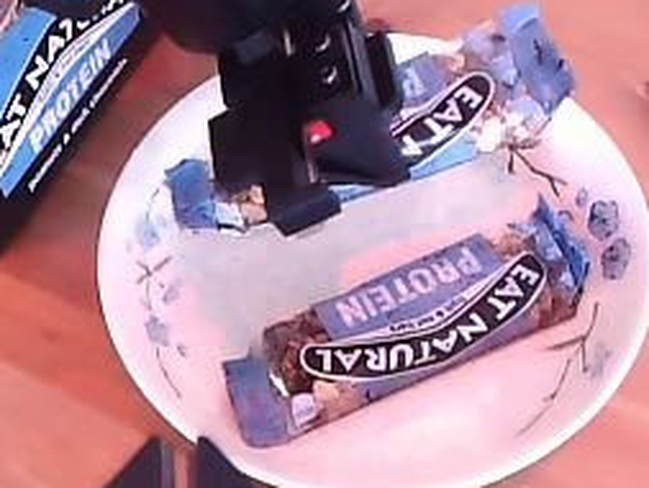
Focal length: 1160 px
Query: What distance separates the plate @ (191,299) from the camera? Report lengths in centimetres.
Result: 43.7 cm.
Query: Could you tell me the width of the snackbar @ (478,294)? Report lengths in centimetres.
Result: 3.9 cm.
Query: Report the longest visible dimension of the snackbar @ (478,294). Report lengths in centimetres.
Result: 13.2 cm.
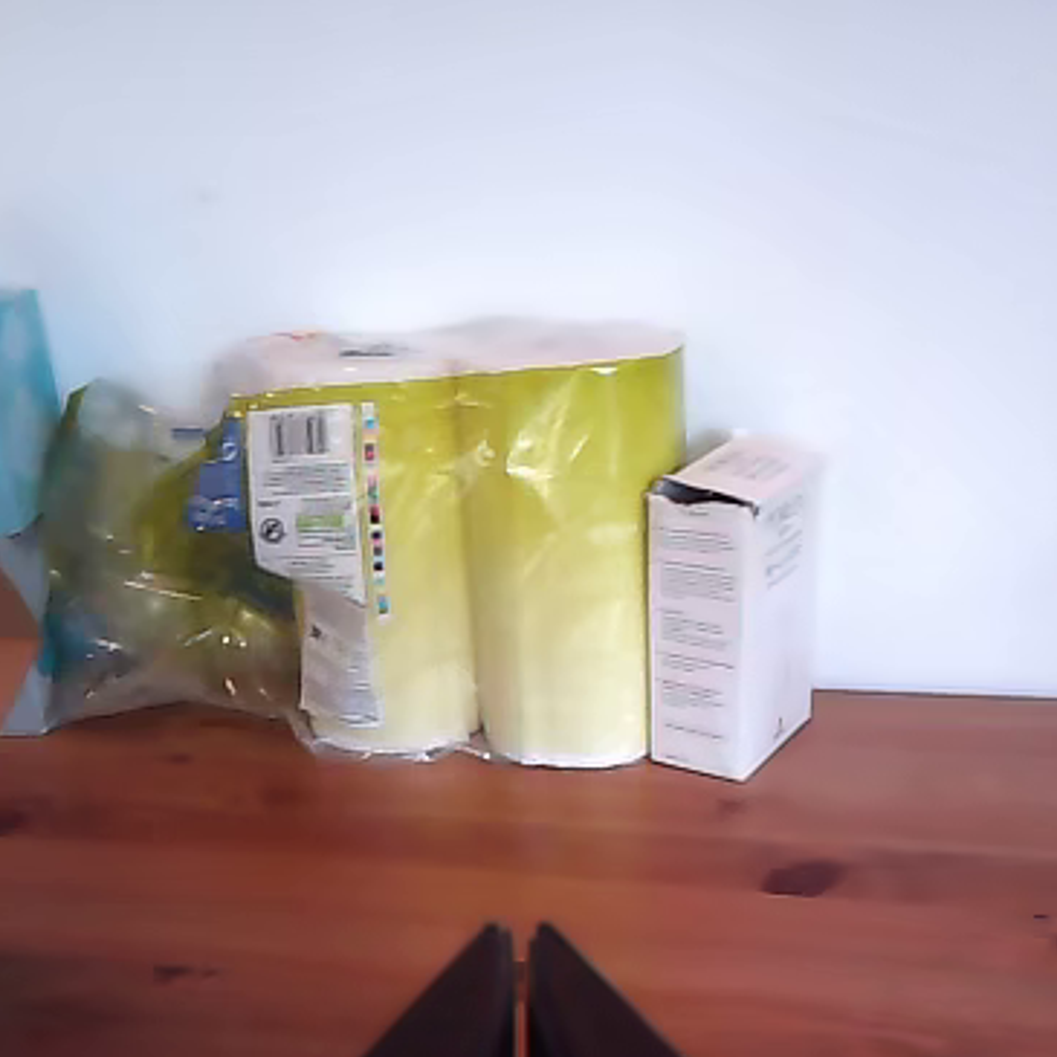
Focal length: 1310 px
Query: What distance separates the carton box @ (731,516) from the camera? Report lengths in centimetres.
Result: 61.8 cm.
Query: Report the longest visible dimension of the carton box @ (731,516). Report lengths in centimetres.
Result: 17.4 cm.
